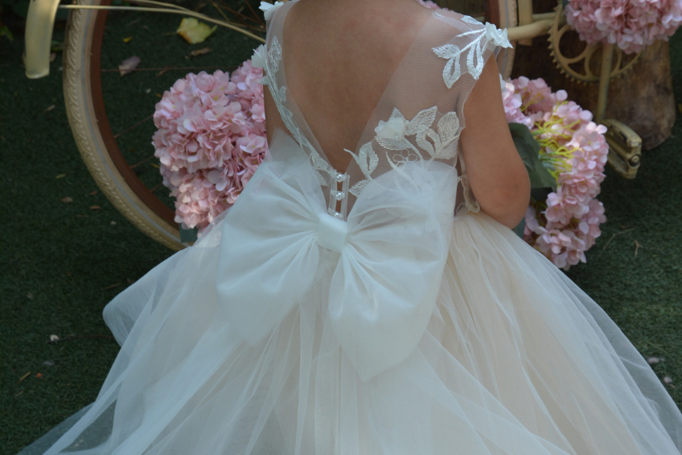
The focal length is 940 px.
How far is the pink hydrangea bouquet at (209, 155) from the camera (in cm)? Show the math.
Endpoints: (201, 71), (201, 229)
Actual size ≈ 30.1 cm
Size in pixels = 229 - 71 = 158 px
Depth = focal length * actual size / size in pixels = 940 * 30.1 / 158 = 179.1 cm
